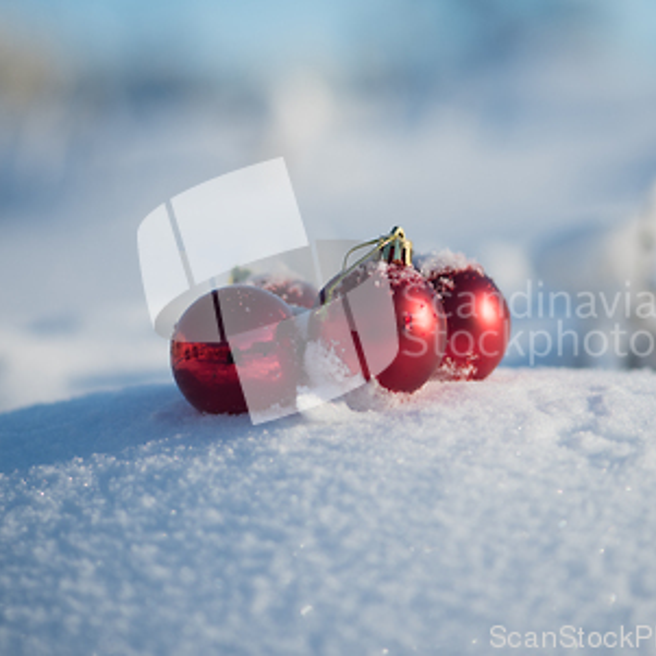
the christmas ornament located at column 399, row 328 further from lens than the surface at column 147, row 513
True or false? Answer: true
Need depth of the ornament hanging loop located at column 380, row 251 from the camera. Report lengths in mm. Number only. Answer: 345
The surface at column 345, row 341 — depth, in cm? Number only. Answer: 31.9
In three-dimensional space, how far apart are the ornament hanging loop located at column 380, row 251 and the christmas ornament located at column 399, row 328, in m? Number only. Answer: 0.047
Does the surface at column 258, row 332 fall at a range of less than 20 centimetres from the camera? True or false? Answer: false
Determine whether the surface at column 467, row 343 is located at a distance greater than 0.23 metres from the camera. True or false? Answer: true
